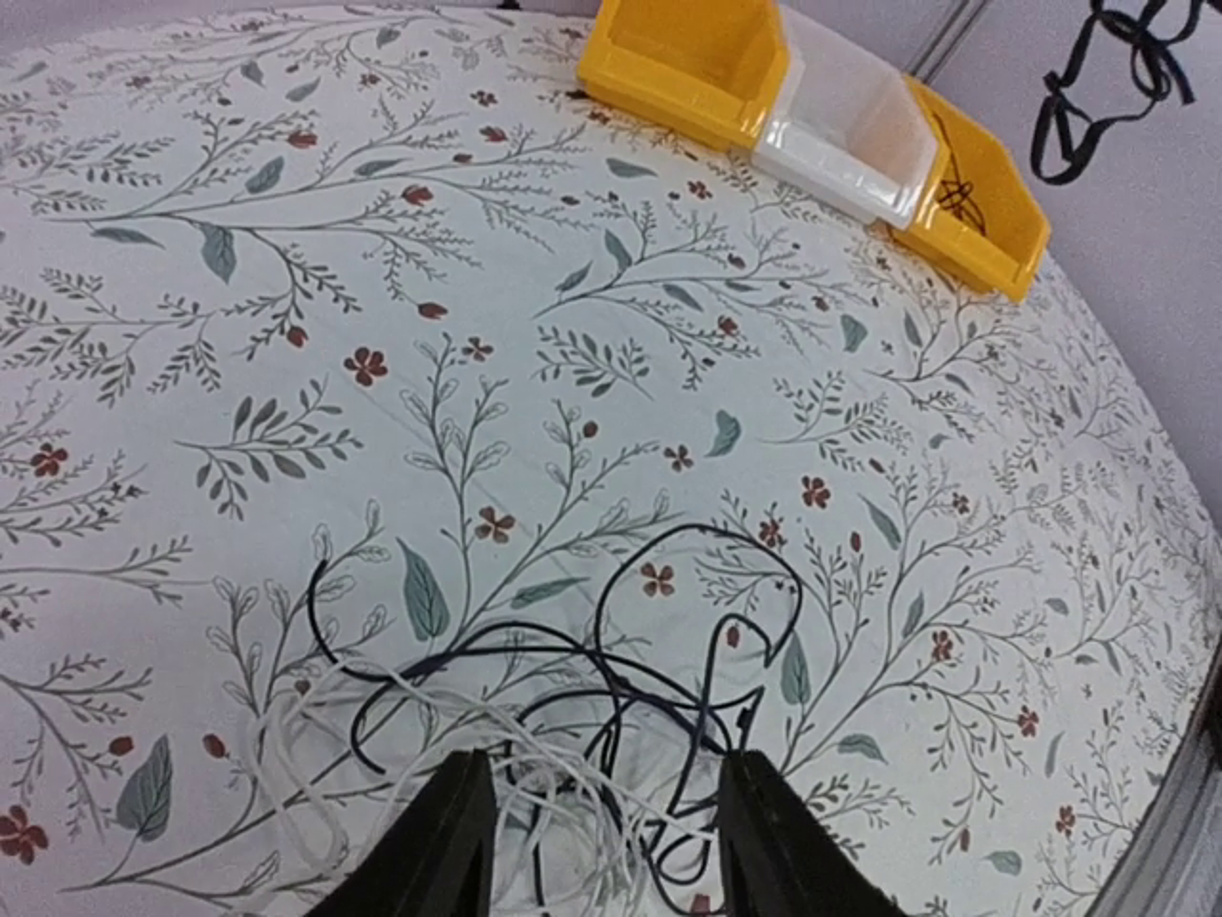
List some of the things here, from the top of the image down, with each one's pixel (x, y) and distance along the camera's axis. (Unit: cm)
yellow plastic bin: [711, 71], 46.7 cm
white plastic bin: [844, 127], 49.5 cm
yellow plastic bin: [976, 220], 45.5 cm
black cord: [709, 726], 21.2 cm
white cord: [545, 788], 18.5 cm

